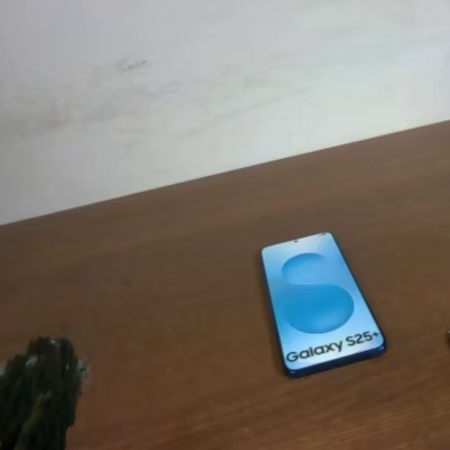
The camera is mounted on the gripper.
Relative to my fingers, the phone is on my right.
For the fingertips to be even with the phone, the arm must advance 0.18 m.
